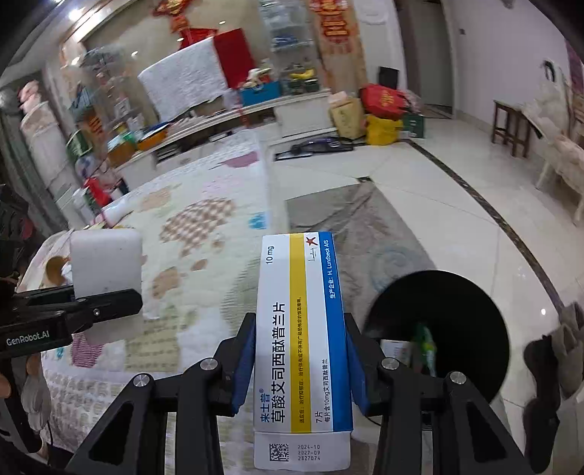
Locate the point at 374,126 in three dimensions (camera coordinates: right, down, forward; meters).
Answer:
(0.632, -0.878, 1.592)

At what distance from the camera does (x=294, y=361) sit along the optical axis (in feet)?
0.298

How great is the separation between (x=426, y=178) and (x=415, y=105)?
2.903ft

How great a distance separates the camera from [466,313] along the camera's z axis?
0.822ft

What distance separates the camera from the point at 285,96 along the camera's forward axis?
1520 mm

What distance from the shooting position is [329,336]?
9.7 centimetres

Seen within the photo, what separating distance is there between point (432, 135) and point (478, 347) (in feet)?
7.146

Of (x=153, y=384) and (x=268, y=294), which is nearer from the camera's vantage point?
(x=153, y=384)

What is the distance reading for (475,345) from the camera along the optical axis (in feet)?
0.737

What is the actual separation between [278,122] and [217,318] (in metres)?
1.746

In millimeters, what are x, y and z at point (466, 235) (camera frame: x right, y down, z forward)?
(774, -31, 825)

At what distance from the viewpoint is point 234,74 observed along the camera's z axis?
1604 mm

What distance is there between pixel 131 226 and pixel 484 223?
4.407 feet

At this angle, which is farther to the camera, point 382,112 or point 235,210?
point 382,112

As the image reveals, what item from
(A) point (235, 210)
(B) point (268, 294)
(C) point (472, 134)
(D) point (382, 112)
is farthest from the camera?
(C) point (472, 134)

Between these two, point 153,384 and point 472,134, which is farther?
point 472,134

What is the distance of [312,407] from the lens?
0.253 ft

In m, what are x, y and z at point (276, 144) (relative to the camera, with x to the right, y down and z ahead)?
(-0.120, -0.740, 1.757)

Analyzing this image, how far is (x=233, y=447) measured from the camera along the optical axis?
105 millimetres

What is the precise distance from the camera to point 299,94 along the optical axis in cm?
149.3

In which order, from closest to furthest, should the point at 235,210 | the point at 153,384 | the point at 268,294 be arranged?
the point at 153,384
the point at 268,294
the point at 235,210

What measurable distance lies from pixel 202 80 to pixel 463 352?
2324 millimetres

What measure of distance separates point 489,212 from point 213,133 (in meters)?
2.062
